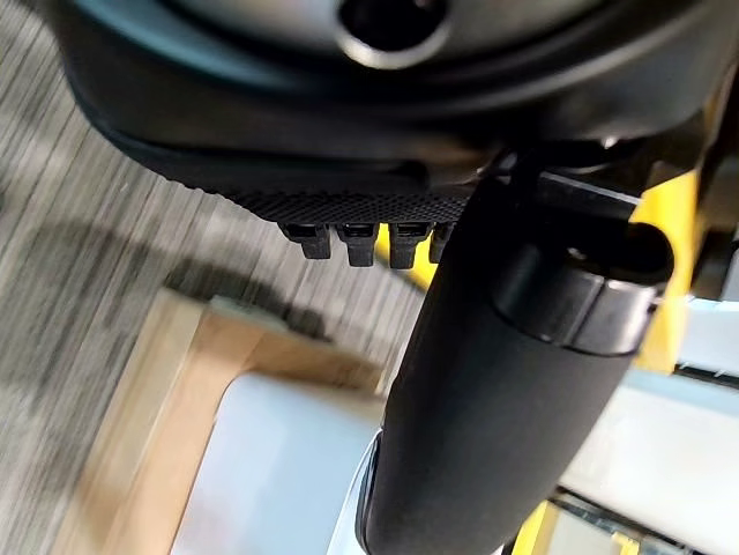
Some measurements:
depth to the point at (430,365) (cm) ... 7.1
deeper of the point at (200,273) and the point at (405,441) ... point at (200,273)
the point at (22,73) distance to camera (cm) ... 40.8
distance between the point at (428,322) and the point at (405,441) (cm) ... 2.8
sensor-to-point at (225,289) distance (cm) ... 62.2
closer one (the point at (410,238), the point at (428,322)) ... point at (428,322)
